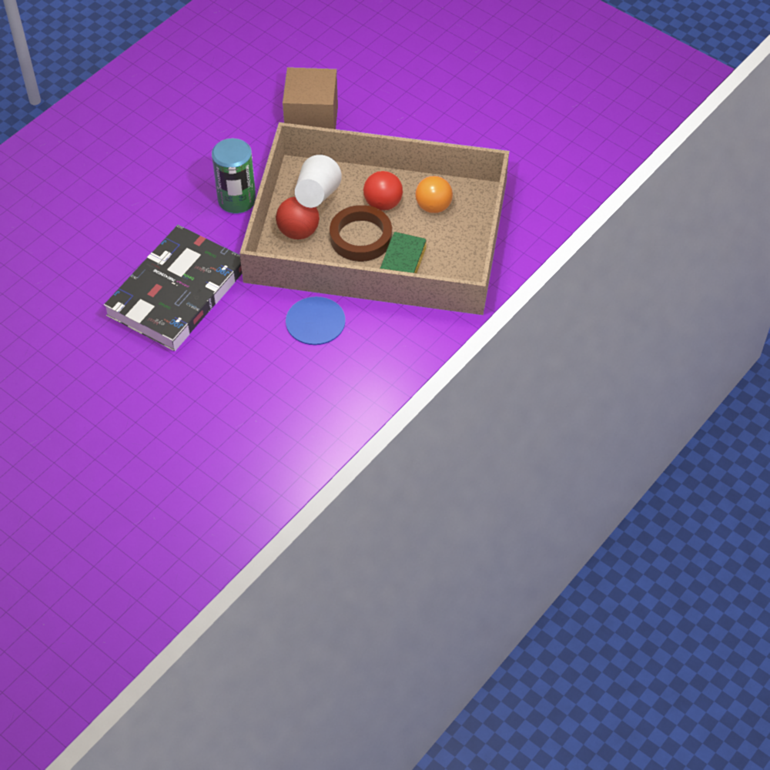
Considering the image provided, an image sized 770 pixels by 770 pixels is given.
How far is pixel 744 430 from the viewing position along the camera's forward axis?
10.672ft

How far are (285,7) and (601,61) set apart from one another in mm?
610

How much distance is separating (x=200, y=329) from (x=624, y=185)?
30.24 inches

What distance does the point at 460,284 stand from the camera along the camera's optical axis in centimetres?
246.3

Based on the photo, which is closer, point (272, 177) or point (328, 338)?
point (328, 338)

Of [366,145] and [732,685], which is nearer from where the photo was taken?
[366,145]

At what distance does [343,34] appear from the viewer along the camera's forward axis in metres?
2.906

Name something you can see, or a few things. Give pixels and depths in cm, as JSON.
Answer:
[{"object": "sponge", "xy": [404, 253], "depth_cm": 255.5}, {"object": "can", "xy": [234, 175], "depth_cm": 256.5}]

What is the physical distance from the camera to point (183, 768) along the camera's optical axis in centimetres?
187.5

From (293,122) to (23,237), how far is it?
0.507m

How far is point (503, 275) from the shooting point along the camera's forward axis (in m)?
2.565

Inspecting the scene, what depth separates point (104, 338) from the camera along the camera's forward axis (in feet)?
8.172

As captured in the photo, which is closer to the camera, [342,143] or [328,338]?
[328,338]

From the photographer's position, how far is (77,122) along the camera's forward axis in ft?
9.097

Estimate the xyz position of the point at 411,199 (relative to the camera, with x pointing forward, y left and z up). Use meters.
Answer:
(2.659, -0.046, 0.319)

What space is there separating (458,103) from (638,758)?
1.241 metres

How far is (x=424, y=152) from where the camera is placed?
8.714ft

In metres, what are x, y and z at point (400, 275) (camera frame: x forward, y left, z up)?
(2.470, -0.024, 0.175)
